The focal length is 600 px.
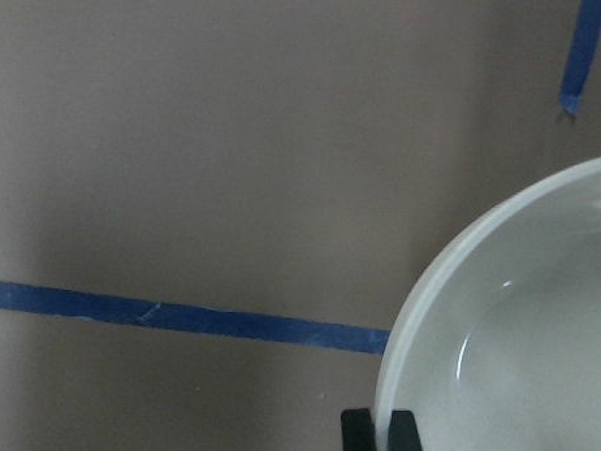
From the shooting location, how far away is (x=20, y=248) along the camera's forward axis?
21.3cm

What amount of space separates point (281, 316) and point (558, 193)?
0.105 metres

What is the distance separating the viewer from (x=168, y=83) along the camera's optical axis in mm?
207

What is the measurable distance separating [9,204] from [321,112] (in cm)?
11.1

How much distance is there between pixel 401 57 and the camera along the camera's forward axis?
0.210 metres

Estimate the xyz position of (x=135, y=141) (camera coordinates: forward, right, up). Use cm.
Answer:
(21.0, -5.6, 2.9)

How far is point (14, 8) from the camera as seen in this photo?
20.0 cm

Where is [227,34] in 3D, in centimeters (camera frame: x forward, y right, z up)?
(20.5, -2.5, 6.4)

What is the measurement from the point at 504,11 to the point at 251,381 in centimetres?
16.2

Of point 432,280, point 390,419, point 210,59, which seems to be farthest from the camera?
point 210,59

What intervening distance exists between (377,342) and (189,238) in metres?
0.080

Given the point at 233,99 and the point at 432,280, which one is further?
the point at 233,99

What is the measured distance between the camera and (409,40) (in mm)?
209

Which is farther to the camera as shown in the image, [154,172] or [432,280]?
[154,172]

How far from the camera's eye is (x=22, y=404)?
0.223 meters

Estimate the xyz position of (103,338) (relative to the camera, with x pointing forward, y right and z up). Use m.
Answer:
(0.221, -0.071, -0.041)

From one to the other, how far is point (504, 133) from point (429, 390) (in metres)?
0.098

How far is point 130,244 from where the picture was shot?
215 millimetres

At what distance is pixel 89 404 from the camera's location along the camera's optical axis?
224 mm

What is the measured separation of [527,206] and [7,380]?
0.620ft

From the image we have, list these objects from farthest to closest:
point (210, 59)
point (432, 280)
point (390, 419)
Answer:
point (210, 59) → point (432, 280) → point (390, 419)

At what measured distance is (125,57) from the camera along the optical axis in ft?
0.672

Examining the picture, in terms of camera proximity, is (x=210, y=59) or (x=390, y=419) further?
(x=210, y=59)
